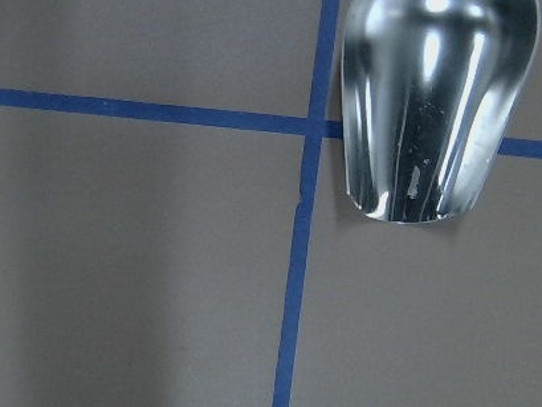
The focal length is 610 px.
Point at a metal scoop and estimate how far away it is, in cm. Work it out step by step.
Position in the image: (436, 81)
Edge pixels: (341, 79), (525, 79)
Span in the image = 525 − 341 = 184 px
Real span ≈ 9.3 cm
Distance from the camera = focal length × real span / span in the image = 610 × 9.3 / 184 = 30.8 cm
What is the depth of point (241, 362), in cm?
36.9
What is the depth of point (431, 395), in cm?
36.4
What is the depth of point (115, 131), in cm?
36.3
